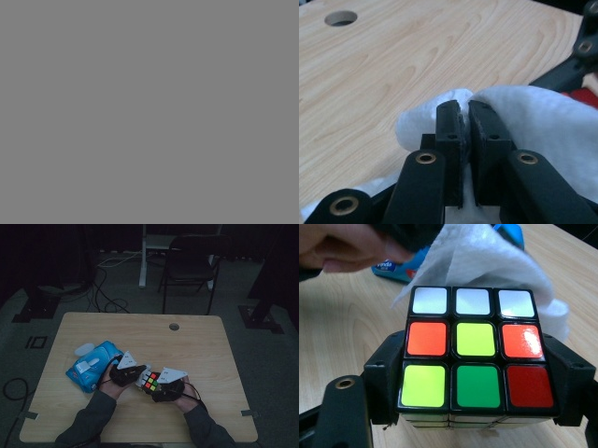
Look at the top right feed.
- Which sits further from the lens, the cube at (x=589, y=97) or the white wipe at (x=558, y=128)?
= cube
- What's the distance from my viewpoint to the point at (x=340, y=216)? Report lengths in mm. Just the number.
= 53
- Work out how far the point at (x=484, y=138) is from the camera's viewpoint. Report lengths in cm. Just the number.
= 7.6
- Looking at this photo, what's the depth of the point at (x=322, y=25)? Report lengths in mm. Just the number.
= 350
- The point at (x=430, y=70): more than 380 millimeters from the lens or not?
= no
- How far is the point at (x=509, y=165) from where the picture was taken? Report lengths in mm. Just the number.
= 69
